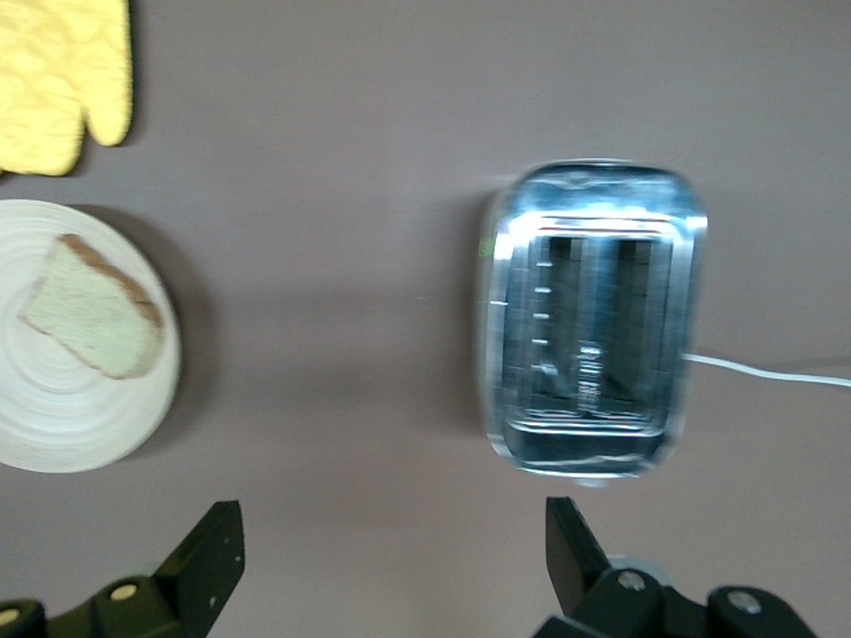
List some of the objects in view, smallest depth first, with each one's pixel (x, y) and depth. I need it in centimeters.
silver metal toaster: [589, 269], 38.6 cm
yellow oven mitt: [65, 65], 52.2 cm
bread slice: [96, 311], 55.3 cm
white plate: [57, 414], 59.3 cm

